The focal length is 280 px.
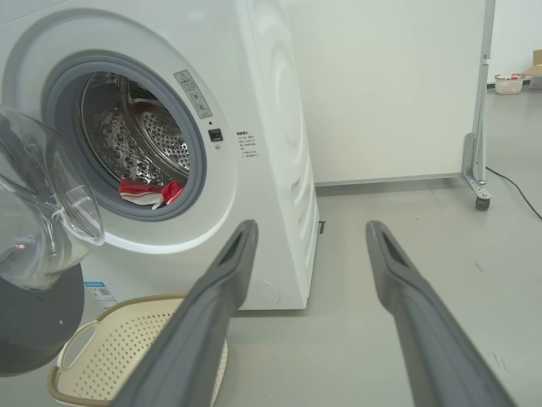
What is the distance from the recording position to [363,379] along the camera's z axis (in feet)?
1.59

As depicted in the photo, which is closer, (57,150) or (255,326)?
(57,150)

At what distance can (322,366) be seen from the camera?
1.722 ft

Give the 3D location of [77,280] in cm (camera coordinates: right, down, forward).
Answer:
(-30.2, 12.0, 45.9)

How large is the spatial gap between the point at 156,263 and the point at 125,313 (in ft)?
0.39

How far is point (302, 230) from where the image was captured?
0.65m

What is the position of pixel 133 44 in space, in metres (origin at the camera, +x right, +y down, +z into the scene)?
(-0.201, -0.233, 0.422)

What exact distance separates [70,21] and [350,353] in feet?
2.39

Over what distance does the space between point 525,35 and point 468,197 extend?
2147mm

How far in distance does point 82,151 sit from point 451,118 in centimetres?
101.8

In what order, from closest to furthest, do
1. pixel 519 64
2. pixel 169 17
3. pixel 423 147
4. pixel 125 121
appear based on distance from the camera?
pixel 169 17
pixel 125 121
pixel 423 147
pixel 519 64

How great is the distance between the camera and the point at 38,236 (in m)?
0.37

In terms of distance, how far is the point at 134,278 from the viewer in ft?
2.21

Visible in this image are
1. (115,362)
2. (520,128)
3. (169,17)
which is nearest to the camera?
(169,17)

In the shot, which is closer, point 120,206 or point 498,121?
point 120,206

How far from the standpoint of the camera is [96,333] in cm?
57.1

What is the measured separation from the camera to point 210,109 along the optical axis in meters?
0.45

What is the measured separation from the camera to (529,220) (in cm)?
75.0

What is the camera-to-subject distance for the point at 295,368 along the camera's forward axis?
0.53 metres

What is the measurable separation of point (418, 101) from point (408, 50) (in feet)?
0.53

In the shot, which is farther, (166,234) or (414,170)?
(414,170)

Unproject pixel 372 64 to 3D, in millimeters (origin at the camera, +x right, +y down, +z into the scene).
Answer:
(312, -431, 829)

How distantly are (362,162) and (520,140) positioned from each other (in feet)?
2.96
